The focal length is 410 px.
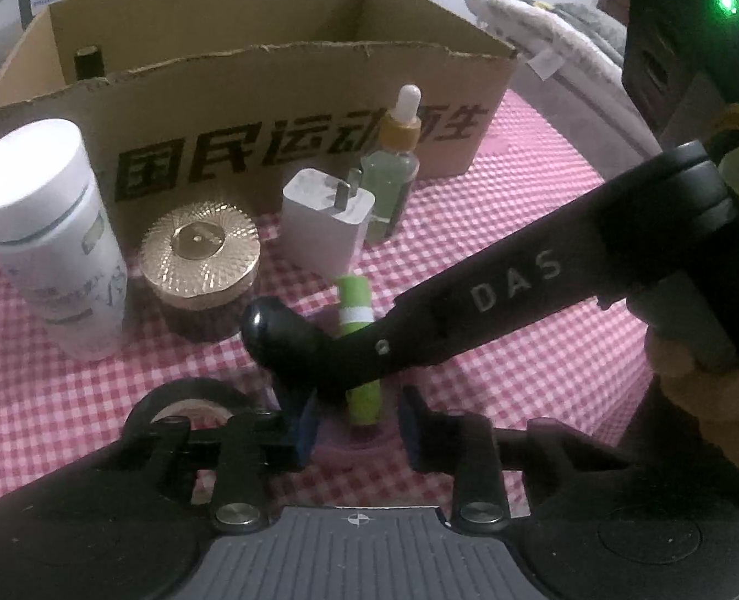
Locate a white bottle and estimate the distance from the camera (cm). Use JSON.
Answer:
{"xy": [45, 227], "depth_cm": 10.3}

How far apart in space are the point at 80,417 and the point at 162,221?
0.325ft

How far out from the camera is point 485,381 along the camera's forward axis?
0.672 feet

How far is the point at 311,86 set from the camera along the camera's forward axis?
0.179 meters

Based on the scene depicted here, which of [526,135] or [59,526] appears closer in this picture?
[59,526]

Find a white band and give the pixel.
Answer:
(356, 309)

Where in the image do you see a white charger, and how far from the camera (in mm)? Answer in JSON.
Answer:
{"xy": [326, 221], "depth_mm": 192}

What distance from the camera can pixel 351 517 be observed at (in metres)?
0.064

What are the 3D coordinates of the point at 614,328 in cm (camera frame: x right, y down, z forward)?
(16.7, 1.9, 24.6)

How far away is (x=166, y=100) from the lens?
0.478ft

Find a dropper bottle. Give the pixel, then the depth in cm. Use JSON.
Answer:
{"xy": [392, 166], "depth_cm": 20.6}

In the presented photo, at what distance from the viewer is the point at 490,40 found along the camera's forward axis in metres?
0.234

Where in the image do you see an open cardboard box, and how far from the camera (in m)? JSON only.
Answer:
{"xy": [304, 73], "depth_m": 0.171}

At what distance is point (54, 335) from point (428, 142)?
243 millimetres

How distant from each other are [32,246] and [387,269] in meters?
0.180

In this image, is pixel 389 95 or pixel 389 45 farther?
pixel 389 95

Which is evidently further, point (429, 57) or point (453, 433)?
point (429, 57)

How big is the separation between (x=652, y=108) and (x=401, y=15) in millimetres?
256

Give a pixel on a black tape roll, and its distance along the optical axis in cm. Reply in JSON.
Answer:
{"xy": [194, 397], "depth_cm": 15.7}

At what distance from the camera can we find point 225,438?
3.58 inches

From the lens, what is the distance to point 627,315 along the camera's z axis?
25.5cm

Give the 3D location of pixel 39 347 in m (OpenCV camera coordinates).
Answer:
(-0.167, 0.024, 0.159)

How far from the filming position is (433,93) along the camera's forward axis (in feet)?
0.726
